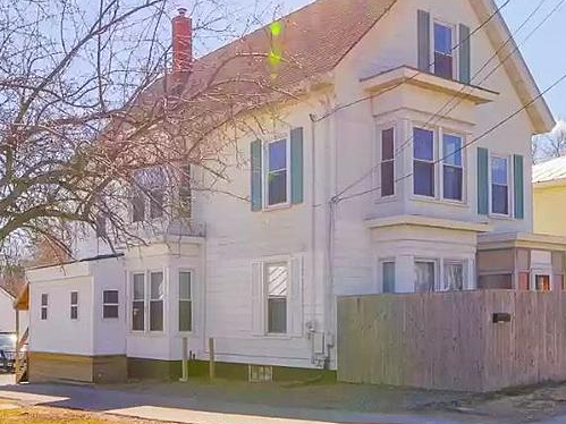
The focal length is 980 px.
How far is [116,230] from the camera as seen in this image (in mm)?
12252

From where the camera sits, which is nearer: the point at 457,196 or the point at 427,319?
the point at 427,319

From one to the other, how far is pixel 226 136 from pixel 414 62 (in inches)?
417

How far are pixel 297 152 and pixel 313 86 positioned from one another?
5.31 feet

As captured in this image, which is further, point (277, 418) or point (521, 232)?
point (521, 232)

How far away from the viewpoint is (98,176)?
11008 millimetres

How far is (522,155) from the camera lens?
1023 inches

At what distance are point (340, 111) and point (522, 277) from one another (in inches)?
263

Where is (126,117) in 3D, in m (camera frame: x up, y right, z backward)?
(1.09, -1.80, -11.26)

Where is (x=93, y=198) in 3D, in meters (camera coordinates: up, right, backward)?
(0.15, -2.18, -11.36)

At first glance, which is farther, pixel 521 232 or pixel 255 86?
pixel 521 232

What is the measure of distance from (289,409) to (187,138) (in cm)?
635

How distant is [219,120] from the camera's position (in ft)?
40.9

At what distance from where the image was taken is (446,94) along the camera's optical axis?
2209 cm

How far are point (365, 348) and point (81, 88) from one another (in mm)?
10297

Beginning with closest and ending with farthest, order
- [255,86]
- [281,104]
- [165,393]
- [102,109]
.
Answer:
[102,109] → [255,86] → [281,104] → [165,393]

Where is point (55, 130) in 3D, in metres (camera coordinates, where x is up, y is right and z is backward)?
(0.88, -2.47, -10.64)

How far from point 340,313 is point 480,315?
12.5ft

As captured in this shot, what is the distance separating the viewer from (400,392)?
59.6 feet

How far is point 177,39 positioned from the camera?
1230 cm

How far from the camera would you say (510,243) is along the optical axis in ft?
79.1

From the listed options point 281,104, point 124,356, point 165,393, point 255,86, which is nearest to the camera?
point 255,86

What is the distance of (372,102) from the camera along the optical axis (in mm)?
21905
